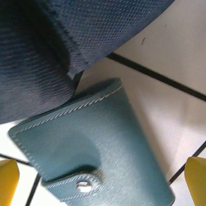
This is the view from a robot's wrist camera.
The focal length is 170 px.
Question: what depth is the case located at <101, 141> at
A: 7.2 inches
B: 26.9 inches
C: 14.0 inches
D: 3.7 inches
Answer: D

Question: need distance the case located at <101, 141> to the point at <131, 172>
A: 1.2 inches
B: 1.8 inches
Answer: A

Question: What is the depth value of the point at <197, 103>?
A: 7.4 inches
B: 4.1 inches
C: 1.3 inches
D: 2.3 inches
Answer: B

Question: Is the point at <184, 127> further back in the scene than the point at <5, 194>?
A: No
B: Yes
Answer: B

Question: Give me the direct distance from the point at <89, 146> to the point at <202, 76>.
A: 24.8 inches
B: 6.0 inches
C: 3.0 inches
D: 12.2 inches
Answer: C

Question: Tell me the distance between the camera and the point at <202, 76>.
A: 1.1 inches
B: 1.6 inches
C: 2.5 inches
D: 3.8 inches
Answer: D

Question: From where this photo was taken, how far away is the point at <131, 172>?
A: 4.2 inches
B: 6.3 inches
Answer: A

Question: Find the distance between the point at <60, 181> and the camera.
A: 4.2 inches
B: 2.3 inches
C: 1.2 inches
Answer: A

